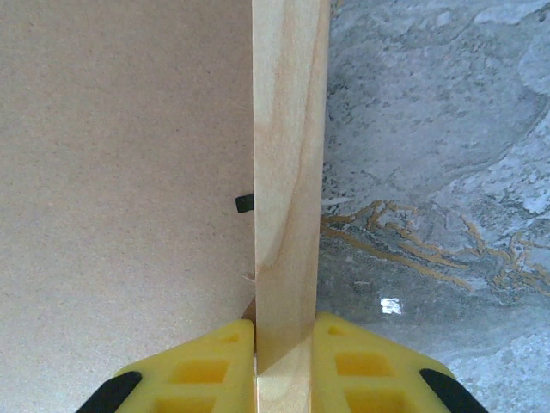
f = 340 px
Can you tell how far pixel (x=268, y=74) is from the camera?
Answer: 2.8 inches
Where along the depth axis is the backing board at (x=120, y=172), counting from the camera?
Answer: 3.8 inches
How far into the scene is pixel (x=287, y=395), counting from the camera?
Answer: 3.6 inches
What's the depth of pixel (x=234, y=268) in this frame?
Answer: 4.0 inches
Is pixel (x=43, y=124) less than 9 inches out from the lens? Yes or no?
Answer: yes
